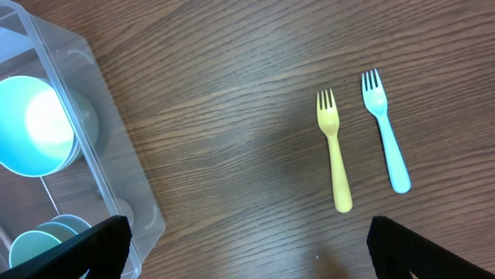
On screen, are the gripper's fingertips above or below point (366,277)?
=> above
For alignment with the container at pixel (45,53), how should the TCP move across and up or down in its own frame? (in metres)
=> left: 0.198 m; up: 0.046 m
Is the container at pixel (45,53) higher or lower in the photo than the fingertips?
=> higher
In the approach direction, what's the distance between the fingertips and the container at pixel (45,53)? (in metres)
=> roughly 0.183 m
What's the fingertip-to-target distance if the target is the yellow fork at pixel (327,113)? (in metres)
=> roughly 0.246 m
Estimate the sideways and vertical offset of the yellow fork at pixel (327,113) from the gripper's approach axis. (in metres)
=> right: 0.100 m; down: 0.029 m
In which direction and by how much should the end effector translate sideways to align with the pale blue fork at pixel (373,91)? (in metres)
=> right: 0.152 m
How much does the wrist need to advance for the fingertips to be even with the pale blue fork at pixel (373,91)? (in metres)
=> roughly 0.223 m
